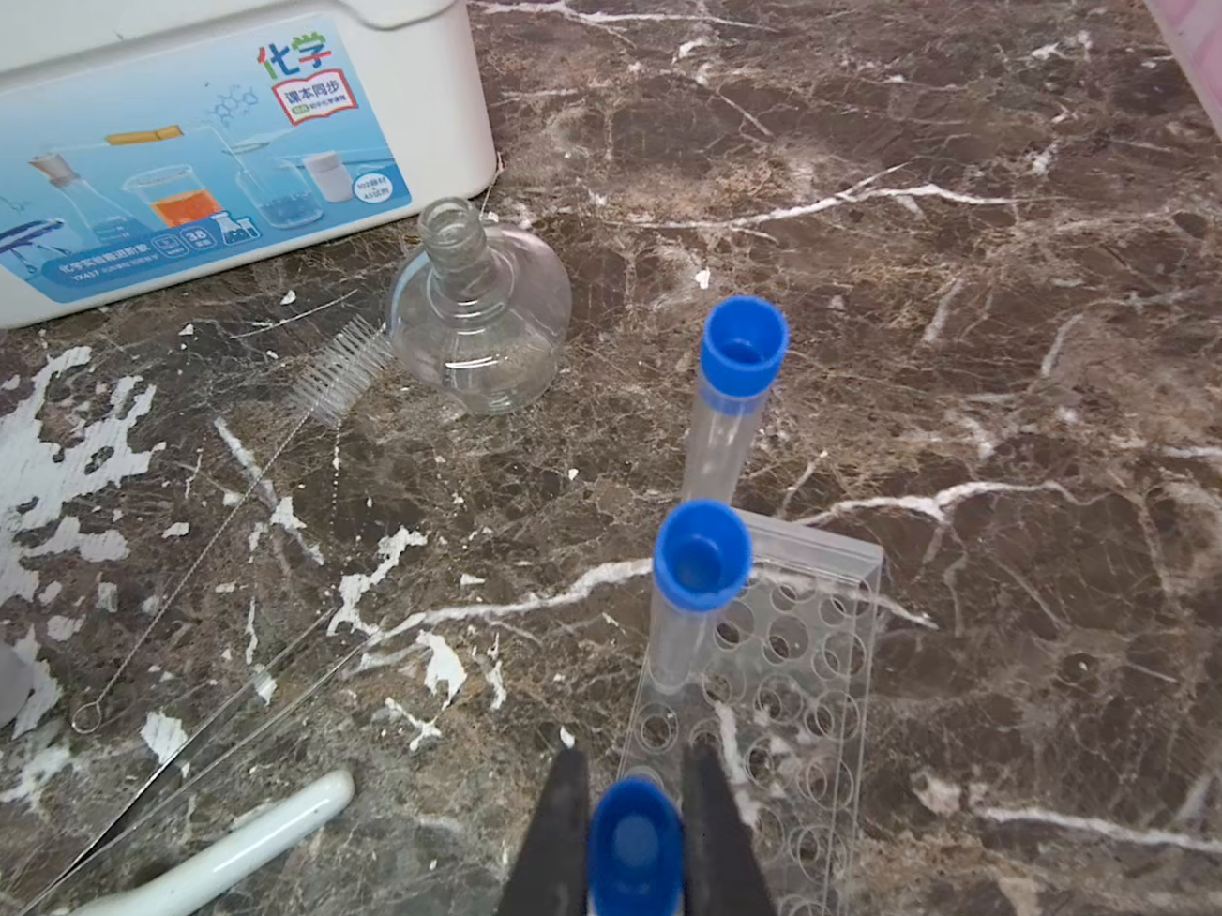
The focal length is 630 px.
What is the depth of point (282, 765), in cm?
23.7
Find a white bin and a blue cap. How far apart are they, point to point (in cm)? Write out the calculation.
White bin: pixel (55, 61), depth ≈ 22.5 cm
Blue cap: pixel (743, 331), depth ≈ 11.8 cm
Gap across the image ≈ 25.0 cm
Depth gap = 22.5 − 11.8 = 10.7 cm
Total distance = √(gap across the image² + depth gap²) = √(25.0² + 10.7²) = 27.2 cm
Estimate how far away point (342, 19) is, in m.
0.246
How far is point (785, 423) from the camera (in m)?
0.289
